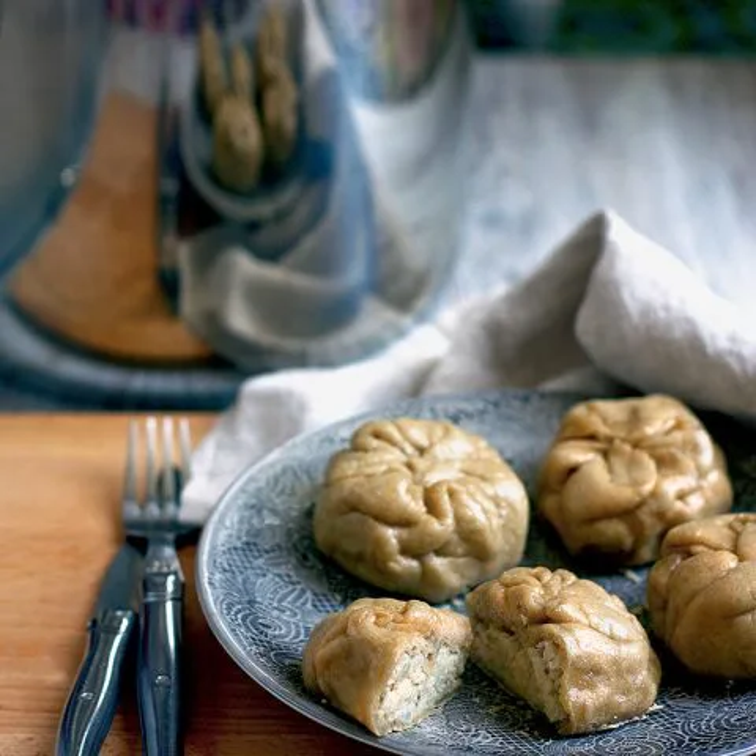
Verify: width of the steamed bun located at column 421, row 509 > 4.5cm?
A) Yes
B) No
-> A
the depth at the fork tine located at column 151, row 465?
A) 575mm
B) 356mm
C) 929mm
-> C
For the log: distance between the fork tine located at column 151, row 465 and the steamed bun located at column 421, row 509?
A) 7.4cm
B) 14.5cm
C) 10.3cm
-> B
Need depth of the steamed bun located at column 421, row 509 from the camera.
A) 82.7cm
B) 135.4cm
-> A
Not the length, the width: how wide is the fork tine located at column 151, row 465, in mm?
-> 3mm
